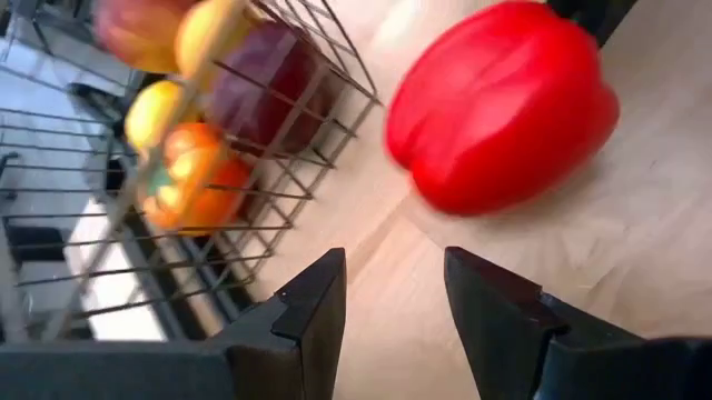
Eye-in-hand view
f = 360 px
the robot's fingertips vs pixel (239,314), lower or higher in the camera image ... higher
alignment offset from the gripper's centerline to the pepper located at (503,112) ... right: 4 cm; up: 4 cm
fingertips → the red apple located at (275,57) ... 15 cm
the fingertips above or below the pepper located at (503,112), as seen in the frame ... below
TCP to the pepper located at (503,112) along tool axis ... 2 cm
